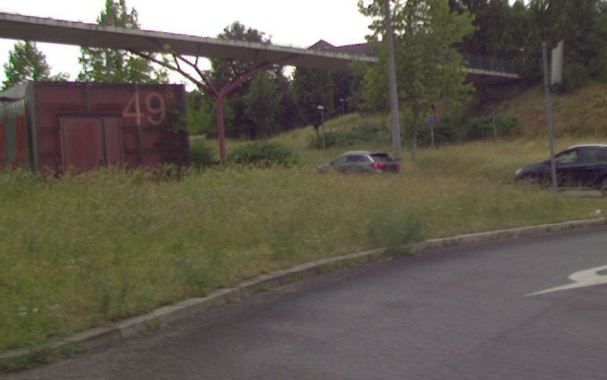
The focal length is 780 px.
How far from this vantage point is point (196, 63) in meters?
45.1

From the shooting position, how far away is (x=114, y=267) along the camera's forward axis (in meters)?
9.97

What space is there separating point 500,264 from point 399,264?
4.34 ft

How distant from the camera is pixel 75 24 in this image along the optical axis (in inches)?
1569

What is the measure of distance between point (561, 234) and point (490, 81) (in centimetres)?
5222

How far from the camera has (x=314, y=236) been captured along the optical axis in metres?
12.0

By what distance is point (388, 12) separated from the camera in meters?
36.1

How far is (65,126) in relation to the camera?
2108cm

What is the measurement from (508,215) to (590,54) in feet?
178

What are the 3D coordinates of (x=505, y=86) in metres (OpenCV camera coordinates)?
(17.67, -8.75, 66.56)

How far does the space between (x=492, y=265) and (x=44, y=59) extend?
73145 millimetres

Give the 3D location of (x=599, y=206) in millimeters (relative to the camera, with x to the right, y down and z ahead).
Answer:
(6080, 335, 15548)

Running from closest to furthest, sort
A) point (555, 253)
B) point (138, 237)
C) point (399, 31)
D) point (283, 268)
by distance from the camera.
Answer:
point (283, 268) → point (555, 253) → point (138, 237) → point (399, 31)

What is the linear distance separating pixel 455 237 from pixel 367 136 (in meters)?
55.9

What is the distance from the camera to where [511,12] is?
6843cm

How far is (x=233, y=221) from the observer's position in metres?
12.6

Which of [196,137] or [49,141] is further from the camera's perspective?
[196,137]

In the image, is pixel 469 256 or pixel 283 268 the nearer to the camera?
pixel 283 268

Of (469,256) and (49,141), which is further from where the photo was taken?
(49,141)

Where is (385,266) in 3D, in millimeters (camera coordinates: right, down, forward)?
(1085, 968, 10207)

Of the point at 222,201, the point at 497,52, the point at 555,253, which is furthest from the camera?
the point at 497,52

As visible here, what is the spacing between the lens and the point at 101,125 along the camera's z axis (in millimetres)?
21642

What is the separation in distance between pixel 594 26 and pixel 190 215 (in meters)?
56.6
